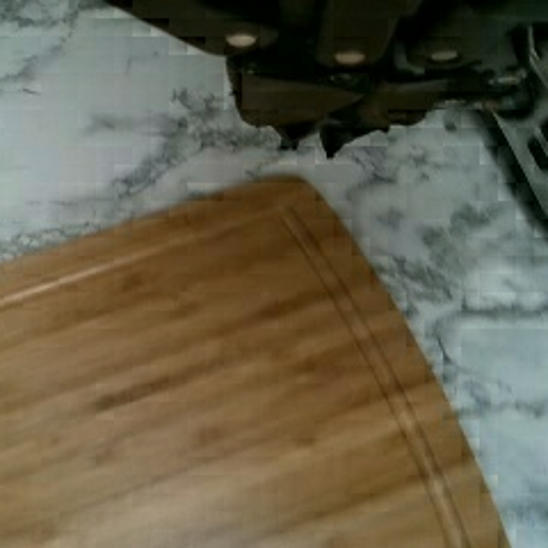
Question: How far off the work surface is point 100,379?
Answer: 1.8 centimetres

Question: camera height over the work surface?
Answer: 34.3 centimetres

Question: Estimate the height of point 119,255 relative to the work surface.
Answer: 1.8 centimetres

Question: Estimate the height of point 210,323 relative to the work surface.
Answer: 1.8 centimetres

